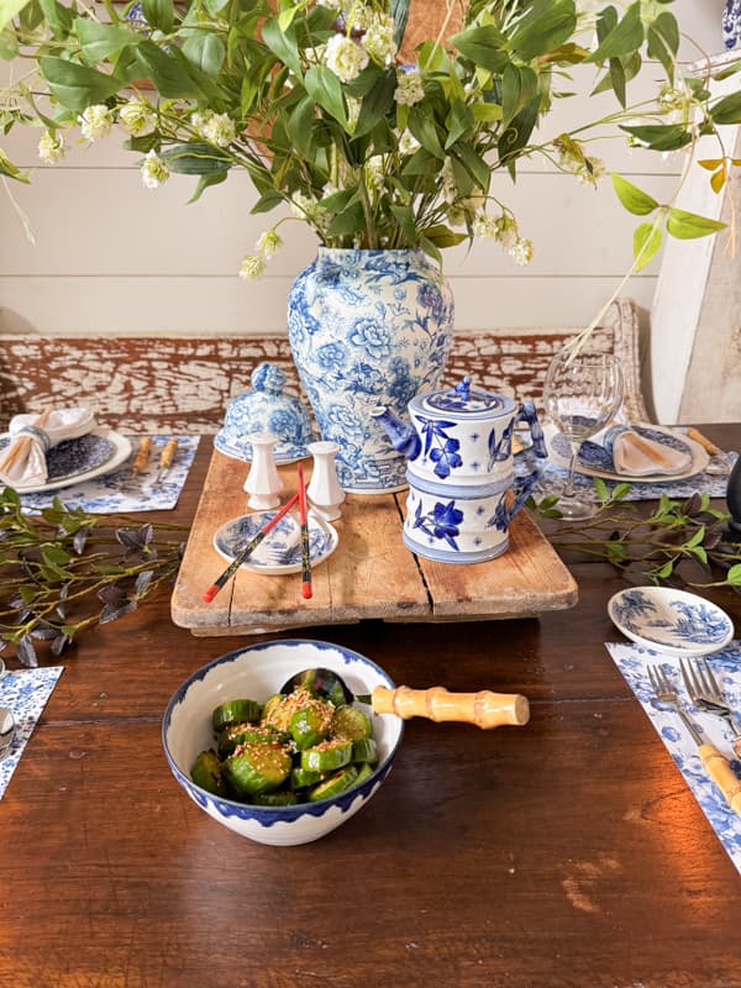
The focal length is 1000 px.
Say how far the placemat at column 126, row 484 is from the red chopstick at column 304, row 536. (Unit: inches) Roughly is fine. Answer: The distance is about 17 inches.
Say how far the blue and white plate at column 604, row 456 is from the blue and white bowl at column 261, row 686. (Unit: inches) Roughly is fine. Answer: The distance is about 29 inches.
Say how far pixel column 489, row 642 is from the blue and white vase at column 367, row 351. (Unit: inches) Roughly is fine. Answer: The distance is about 15 inches.
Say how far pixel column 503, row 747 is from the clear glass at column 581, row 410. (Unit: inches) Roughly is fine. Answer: The distance is about 22 inches.
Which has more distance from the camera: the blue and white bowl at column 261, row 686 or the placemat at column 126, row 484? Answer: The placemat, by depth.
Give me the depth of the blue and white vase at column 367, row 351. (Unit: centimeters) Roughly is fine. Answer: 120 centimeters, roughly.
